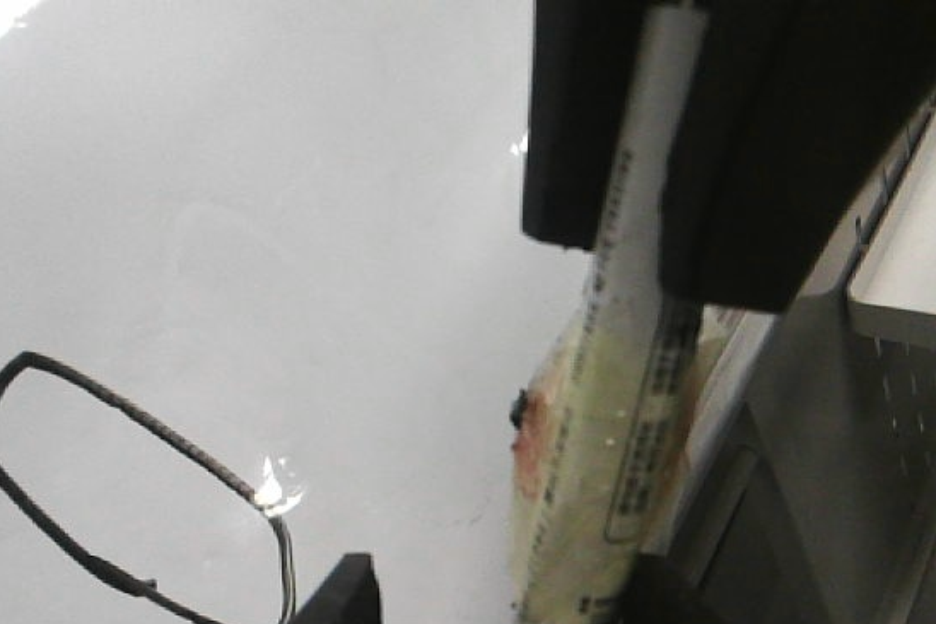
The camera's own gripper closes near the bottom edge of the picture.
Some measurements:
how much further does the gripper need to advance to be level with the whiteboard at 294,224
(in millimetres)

127

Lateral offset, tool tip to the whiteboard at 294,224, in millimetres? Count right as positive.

-53

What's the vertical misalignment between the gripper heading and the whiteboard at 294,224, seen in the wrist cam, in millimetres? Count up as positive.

31

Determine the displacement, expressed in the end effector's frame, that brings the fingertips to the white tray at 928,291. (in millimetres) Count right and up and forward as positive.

[228, -42, 331]

